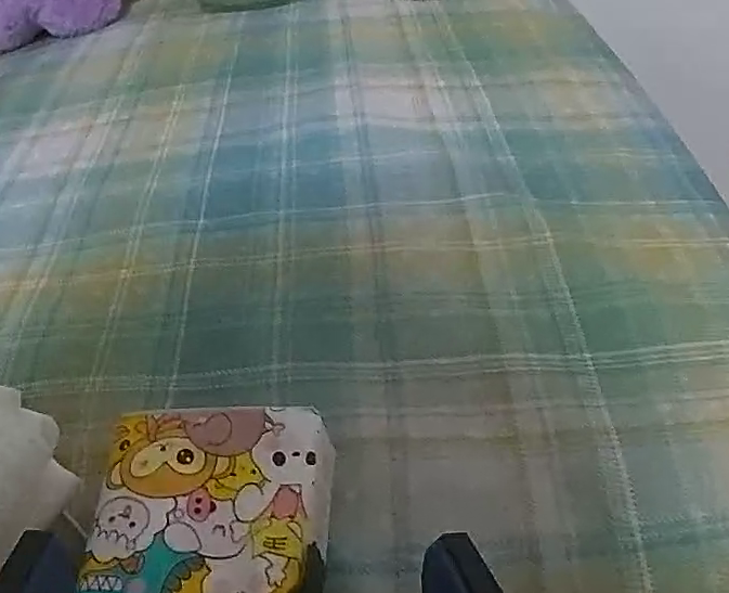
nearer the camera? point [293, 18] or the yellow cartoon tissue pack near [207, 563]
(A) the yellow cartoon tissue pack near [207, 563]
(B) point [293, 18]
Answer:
A
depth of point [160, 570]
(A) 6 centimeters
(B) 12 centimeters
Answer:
B
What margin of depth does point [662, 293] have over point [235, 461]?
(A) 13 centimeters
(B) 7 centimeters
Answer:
B
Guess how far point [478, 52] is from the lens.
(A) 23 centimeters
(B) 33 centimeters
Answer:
B
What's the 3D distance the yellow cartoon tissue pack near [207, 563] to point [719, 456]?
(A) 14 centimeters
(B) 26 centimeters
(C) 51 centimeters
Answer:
A
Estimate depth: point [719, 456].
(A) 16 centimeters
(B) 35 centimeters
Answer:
A
